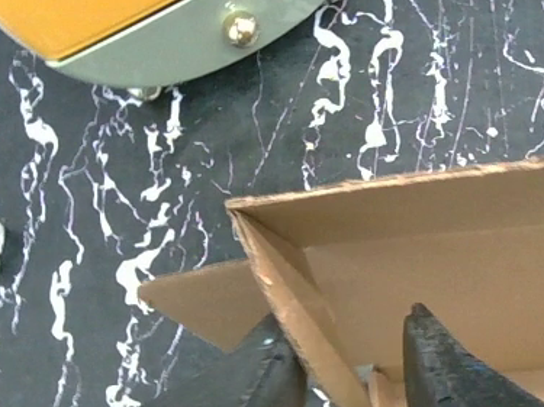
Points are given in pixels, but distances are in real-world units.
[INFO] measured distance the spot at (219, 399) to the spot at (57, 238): 394 millimeters.
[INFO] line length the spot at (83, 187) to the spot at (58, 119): 60 millimeters.
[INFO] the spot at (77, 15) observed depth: 361 millimeters.
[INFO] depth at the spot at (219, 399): 87 millimeters.
